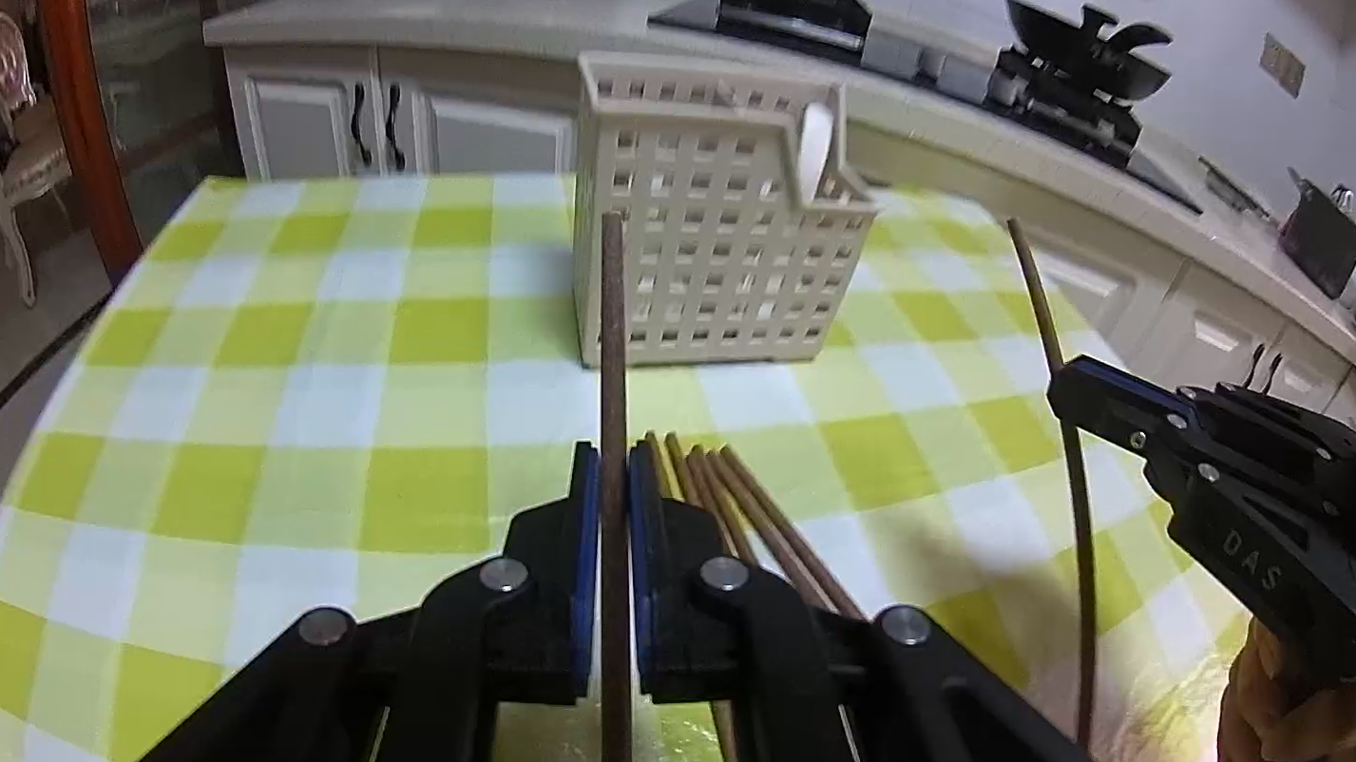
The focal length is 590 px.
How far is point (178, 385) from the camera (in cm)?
27.0
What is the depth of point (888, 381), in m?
0.329
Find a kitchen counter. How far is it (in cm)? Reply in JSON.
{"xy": [444, 6], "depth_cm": 69.6}
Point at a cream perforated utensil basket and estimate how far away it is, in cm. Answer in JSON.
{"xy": [710, 226], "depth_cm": 26.3}
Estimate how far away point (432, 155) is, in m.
0.784
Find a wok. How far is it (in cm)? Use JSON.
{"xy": [1083, 54], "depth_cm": 55.2}
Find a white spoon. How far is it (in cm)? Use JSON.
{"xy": [818, 148], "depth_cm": 30.2}
